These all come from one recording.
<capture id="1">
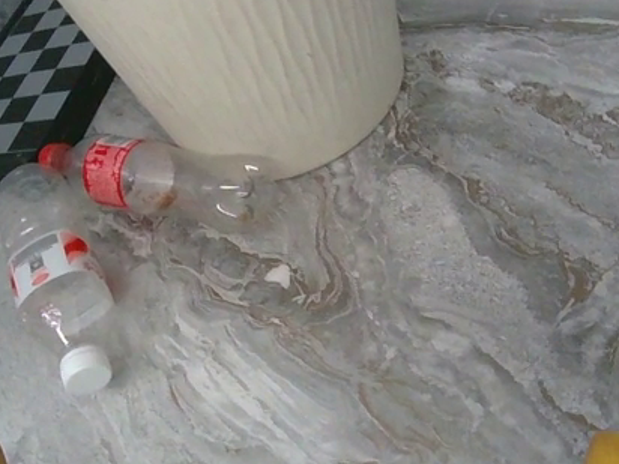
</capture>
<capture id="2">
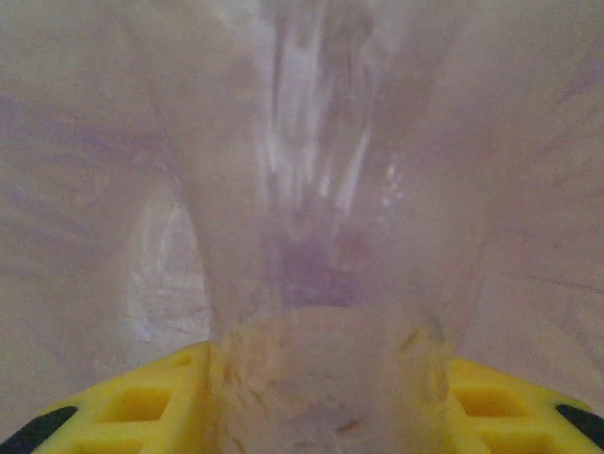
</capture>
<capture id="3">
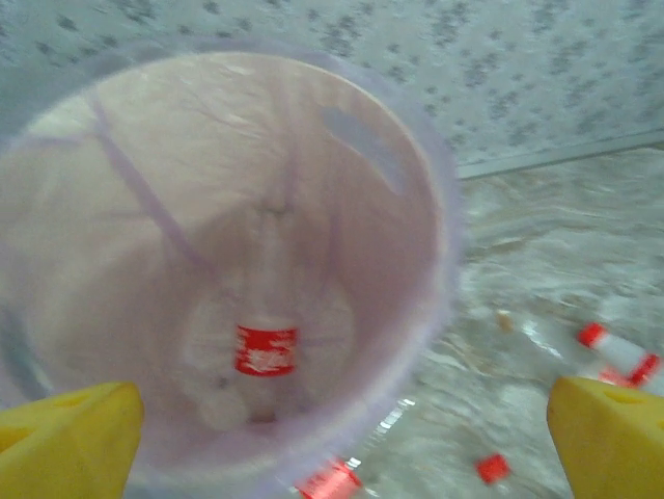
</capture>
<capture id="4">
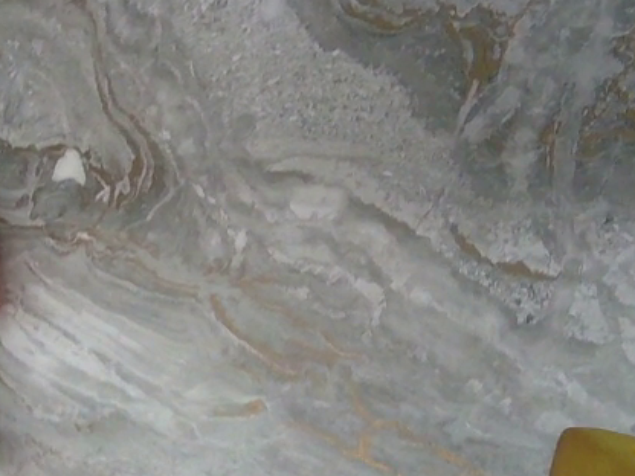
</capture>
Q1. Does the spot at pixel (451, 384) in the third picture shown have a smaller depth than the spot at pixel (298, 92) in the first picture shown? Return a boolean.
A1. false

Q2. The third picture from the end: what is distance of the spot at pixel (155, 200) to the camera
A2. around 8.8 inches

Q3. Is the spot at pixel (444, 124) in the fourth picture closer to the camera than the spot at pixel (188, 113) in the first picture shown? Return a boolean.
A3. true

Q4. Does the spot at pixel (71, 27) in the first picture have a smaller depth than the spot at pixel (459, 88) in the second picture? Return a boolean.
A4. false

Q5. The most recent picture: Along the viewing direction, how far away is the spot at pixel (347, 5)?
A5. around 10.1 inches

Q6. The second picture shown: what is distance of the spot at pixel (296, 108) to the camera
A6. around 8.3 inches

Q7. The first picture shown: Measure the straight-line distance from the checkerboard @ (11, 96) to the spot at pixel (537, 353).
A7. around 22.8 inches

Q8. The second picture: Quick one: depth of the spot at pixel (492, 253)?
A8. around 7.8 inches

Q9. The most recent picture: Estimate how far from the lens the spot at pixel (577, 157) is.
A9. around 8.7 inches

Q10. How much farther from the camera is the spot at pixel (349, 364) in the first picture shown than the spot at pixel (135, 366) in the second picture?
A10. 5.9 inches

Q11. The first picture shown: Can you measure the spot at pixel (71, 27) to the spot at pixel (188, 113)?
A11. around 13.6 inches

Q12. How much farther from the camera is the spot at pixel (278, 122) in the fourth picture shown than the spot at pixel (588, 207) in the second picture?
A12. 2.4 inches

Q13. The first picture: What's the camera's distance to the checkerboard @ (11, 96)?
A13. around 24.6 inches

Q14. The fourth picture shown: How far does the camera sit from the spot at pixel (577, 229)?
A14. around 8.6 inches

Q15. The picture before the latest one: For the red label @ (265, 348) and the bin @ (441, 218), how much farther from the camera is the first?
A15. around 6.6 inches

